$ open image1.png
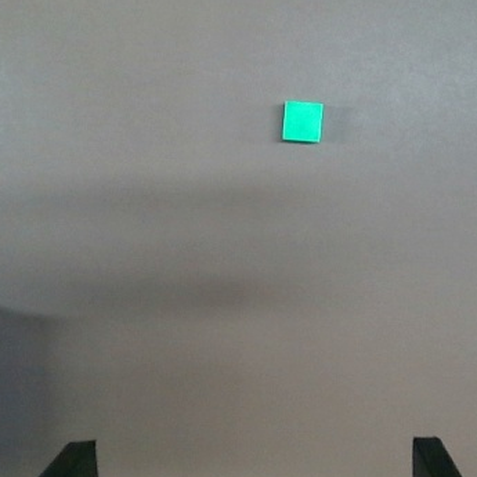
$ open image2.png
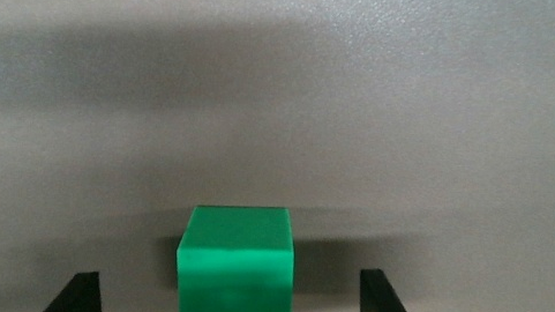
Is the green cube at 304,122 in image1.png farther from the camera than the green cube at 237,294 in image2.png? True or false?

True.

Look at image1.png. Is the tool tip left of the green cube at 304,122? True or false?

True.

